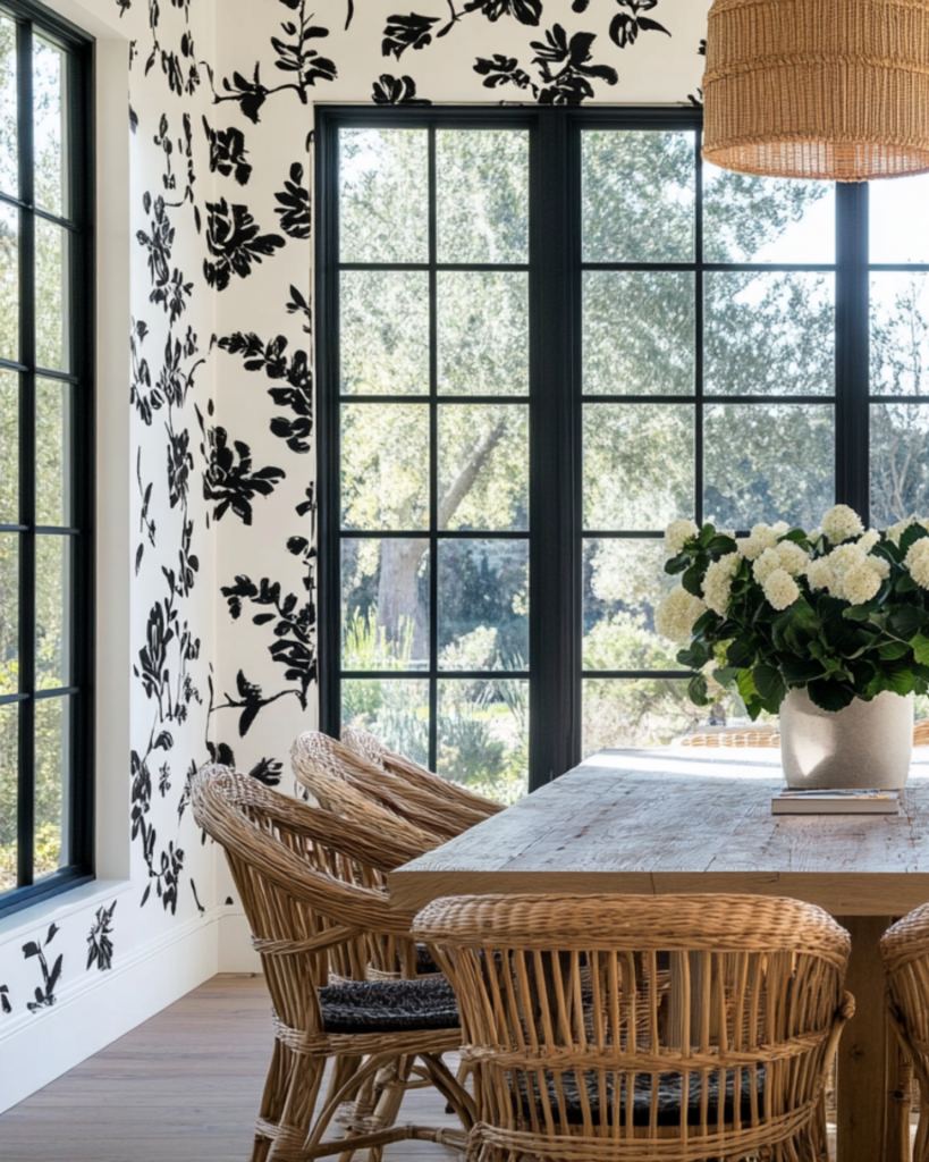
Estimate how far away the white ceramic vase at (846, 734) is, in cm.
268.8
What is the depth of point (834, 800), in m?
2.521
